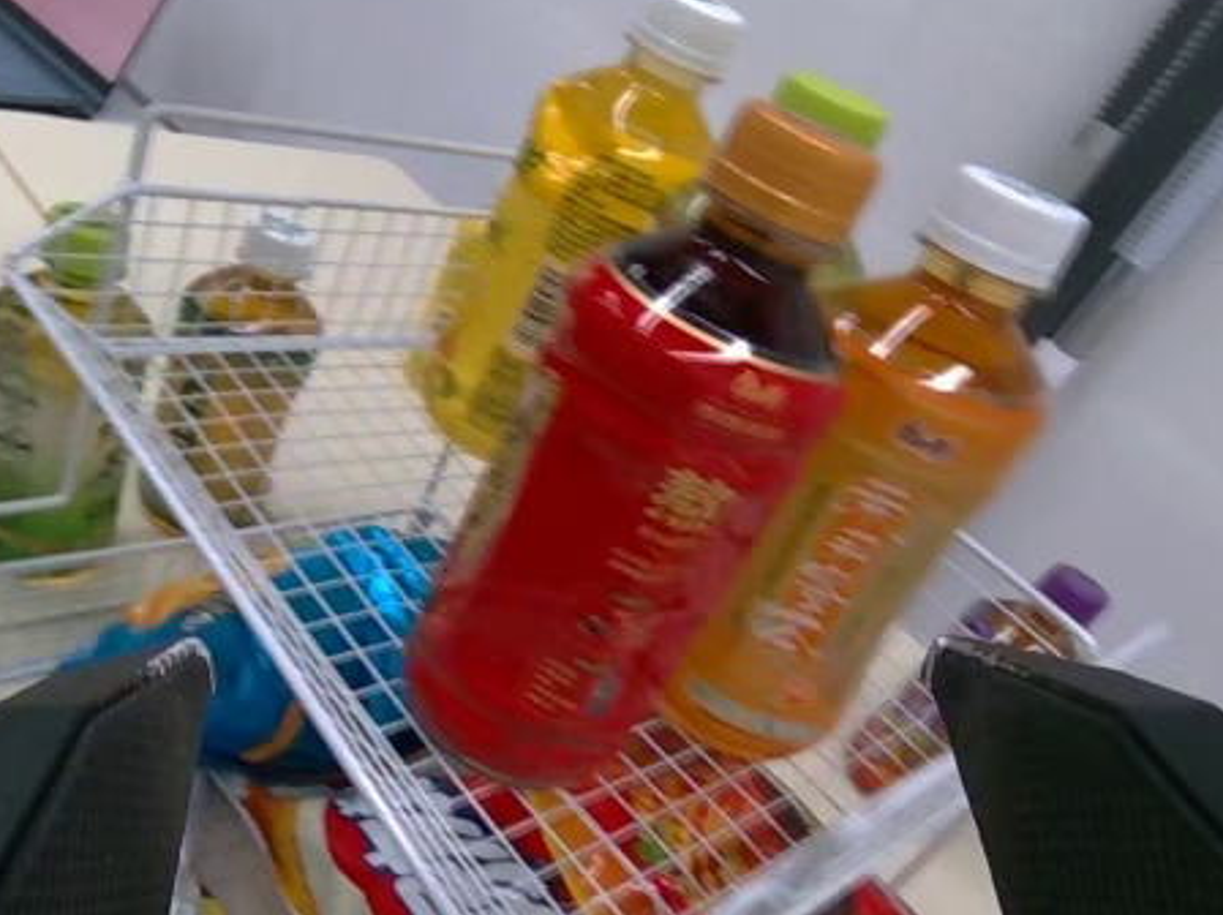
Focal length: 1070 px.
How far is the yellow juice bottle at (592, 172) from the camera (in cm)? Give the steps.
Real span ~ 15.9 cm
Endpoints: (424, 400), (717, 3)
Span in pixels = sqrt((717 - 424)**2 + (400 - 3)**2) = 493 px
Depth = focal length * real span / span in pixels = 1070 * 15.9 / 493 = 34.5 cm
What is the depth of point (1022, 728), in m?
0.089
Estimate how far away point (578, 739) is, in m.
0.254
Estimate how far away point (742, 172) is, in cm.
20.7
